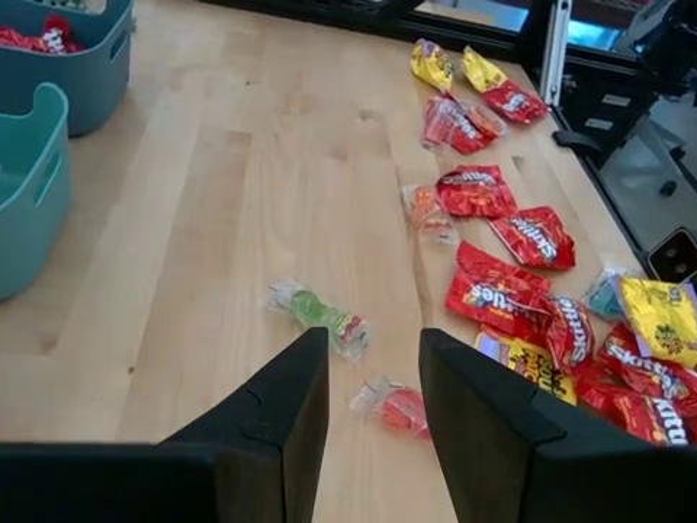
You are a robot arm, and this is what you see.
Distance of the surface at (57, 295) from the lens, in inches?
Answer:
12 inches
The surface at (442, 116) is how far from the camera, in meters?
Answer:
0.52 meters
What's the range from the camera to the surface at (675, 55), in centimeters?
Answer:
73 centimeters
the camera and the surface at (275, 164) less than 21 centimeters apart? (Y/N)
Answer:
N
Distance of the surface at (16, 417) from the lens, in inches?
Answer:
9 inches
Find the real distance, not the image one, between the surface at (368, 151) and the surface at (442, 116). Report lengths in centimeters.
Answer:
11 centimeters
